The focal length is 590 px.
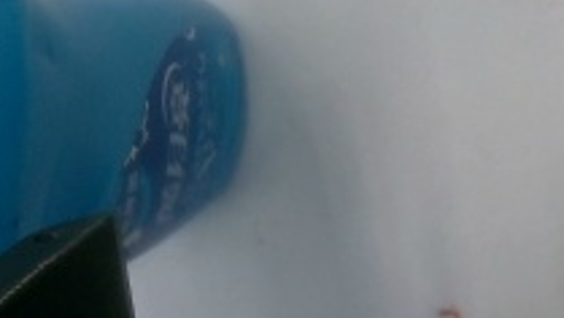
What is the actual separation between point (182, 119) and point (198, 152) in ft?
0.071

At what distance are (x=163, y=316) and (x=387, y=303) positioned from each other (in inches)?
4.21

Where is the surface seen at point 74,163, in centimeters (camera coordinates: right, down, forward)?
(-4.2, 0.1, 12.6)

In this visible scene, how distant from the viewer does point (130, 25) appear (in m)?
0.167

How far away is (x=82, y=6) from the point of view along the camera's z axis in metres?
0.153

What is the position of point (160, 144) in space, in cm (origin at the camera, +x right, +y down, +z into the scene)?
(-3.3, -0.4, 17.1)

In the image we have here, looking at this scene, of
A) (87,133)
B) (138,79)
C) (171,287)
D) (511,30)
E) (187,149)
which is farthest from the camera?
(171,287)

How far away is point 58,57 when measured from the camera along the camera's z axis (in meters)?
0.124

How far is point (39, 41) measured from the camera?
0.387ft

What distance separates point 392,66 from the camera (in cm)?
24.2

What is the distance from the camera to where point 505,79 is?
0.234 meters

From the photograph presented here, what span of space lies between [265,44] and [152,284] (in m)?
0.123

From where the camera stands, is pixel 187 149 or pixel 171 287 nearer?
pixel 187 149

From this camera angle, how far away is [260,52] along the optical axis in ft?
0.828

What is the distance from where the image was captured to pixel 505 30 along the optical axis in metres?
0.231

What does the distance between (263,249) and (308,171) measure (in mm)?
42

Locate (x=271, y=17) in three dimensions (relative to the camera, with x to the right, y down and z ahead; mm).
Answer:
(-3, -57, 249)

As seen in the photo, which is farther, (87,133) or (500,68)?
(500,68)

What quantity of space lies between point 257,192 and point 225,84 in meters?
0.057

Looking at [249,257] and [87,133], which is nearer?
[87,133]

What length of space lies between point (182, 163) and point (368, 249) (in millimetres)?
104

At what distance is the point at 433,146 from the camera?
244mm

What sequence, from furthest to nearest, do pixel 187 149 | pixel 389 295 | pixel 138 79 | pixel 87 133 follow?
pixel 389 295, pixel 187 149, pixel 138 79, pixel 87 133
